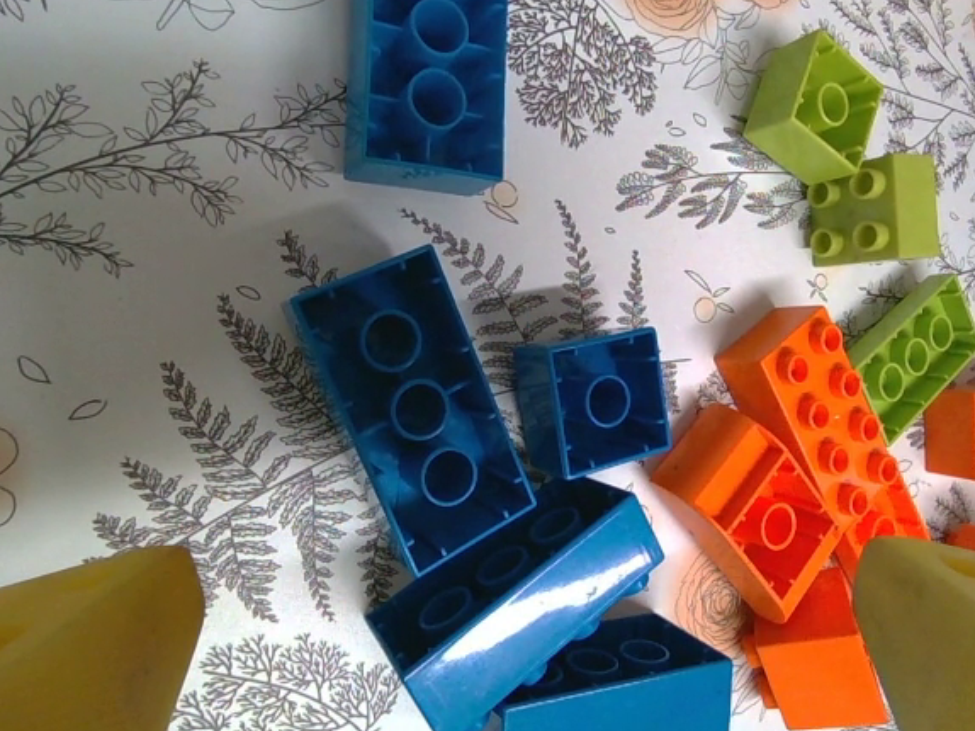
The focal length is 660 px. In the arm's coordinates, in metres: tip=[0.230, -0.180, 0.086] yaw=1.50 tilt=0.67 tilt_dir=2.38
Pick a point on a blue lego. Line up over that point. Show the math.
Blue lego: at (473, 633)
Going straight down, the gripper lands at: (408, 499)
Offset right in the image ~ 0.009 m
Offset up in the image ~ -0.025 m
Image right, in the arm's axes = (cos(yaw), sin(yaw)) = (cos(1.50), sin(1.50)) = (0.071, 0.997)
Image up, in the arm's axes = (-sin(yaw), cos(yaw)) = (-0.997, 0.071)
Move = offset right * image right + offset up * image up = 0.009 * (0.071, 0.997) + (-0.025) * (-0.997, 0.071) = (0.026, 0.007) m
New position = tip + move = (0.230, -0.180) + (0.026, 0.007) = (0.256, -0.173) m
Distance to move = sqrt(0.026**2 + 0.007**2) = 0.027 m
Already lined up (within 0.02 m)? 0.027 >= 0.02, so no
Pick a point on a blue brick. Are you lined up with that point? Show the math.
Blue brick: at (590, 395)
Going straight down, the gripper lands at: (408, 499)
Offset right in the image ~ 0.049 m
Offset up in the image ~ 0.020 m
Image right, in the arm's axes = (cos(yaw), sin(yaw)) = (cos(1.50), sin(1.50)) = (0.071, 0.997)
Image up, in the arm's axes = (-sin(yaw), cos(yaw)) = (-0.997, 0.071)
Move = offset right * image right + offset up * image up = 0.049 * (0.071, 0.997) + 0.020 * (-0.997, 0.071) = (-0.016, 0.050) m
New position = tip + move = (0.230, -0.180) + (-0.016, 0.050) = (0.214, -0.130) m
Distance to move = sqrt((-0.016)**2 + 0.050**2) = 0.052 m
Lined up (within 0.02 m)? 0.052 >= 0.02, so no
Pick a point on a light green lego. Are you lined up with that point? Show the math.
Light green lego: at (911, 354)
Going straight down, the gripper lands at: (408, 499)
Offset right in the image ~ 0.187 m
Offset up in the image ~ 0.030 m
Image right, in the arm's axes = (cos(yaw), sin(yaw)) = (cos(1.50), sin(1.50)) = (0.071, 0.997)
Image up, in the arm's axes = (-sin(yaw), cos(yaw)) = (-0.997, 0.071)
Move = offset right * image right + offset up * image up = 0.187 * (0.071, 0.997) + 0.030 * (-0.997, 0.071) = (-0.017, 0.189) m
New position = tip + move = (0.230, -0.180) + (-0.017, 0.189) = (0.213, 0.009) m
Distance to move = sqrt((-0.017)**2 + 0.189**2) = 0.190 m
Lined up (within 0.02 m)? 0.190 >= 0.02, so no
